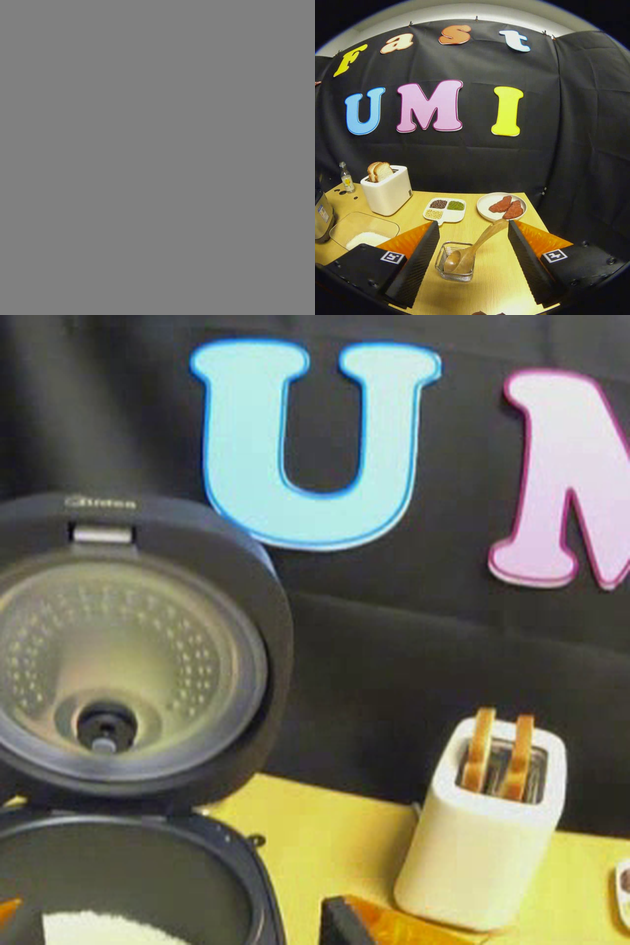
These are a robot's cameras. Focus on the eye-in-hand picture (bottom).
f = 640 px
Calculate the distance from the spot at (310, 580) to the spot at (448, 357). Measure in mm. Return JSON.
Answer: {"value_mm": 378}
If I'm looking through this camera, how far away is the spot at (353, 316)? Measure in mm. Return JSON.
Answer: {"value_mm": 740}
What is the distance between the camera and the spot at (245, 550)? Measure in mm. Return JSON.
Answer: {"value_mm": 336}
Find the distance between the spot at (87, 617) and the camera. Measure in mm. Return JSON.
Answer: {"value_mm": 366}
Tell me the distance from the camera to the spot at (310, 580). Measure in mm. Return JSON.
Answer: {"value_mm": 816}
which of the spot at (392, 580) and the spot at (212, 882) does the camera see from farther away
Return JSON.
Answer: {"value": "spot at (392, 580)"}
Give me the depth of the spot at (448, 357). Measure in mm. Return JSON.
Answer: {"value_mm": 727}
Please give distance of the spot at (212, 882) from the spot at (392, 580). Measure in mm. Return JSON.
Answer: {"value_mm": 511}
